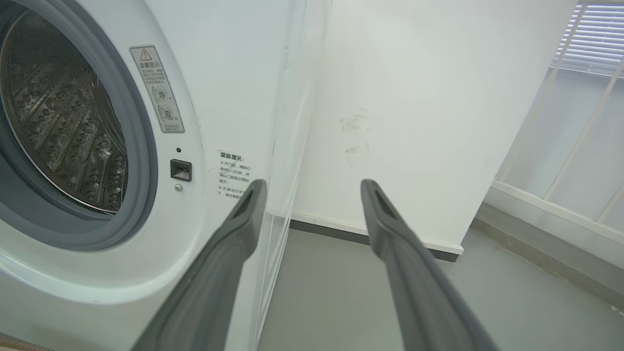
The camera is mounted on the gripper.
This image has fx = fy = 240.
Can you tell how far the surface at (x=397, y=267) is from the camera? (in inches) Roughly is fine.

3 inches

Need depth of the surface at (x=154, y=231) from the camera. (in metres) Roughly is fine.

0.30 metres

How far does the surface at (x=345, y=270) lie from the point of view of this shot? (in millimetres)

842 millimetres

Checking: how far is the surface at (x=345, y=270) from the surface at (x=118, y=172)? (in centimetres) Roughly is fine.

75 centimetres

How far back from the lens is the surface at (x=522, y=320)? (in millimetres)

771 millimetres

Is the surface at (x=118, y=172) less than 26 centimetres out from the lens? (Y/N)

N

